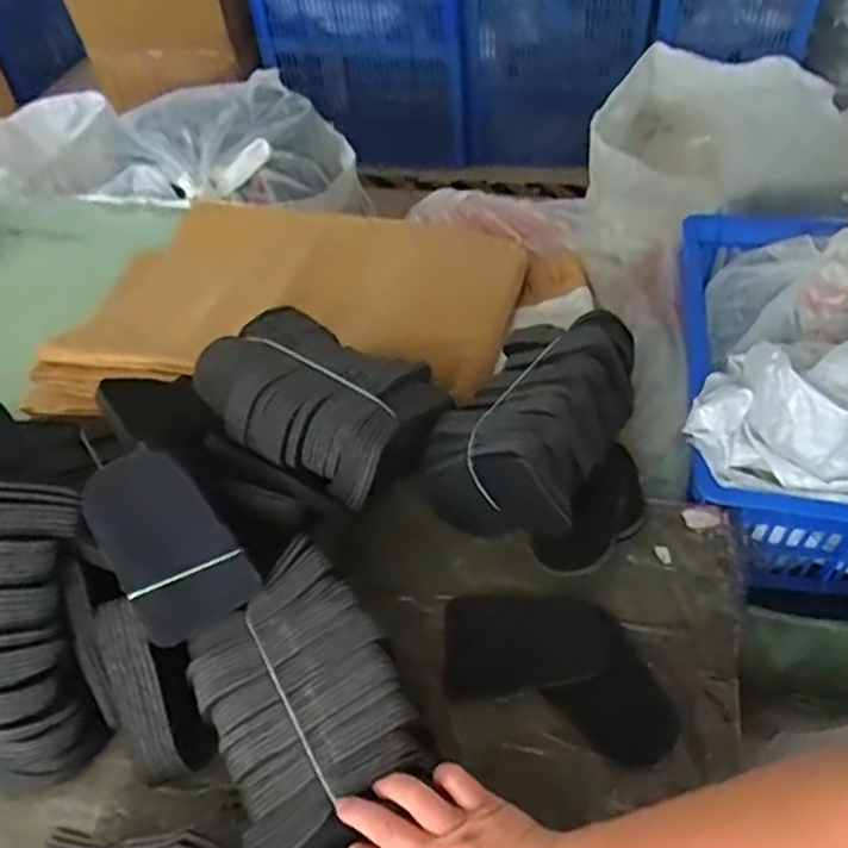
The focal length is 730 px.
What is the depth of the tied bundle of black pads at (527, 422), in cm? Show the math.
Endpoints: (596, 308), (472, 534)
Real size ≈ 24.5 cm
Apparent size = sqrt((596 - 472)^2 + (534 - 308)^2) = 258 px
Depth = focal length * real size / apparent size = 730 * 24.5 / 258 = 69.3 cm
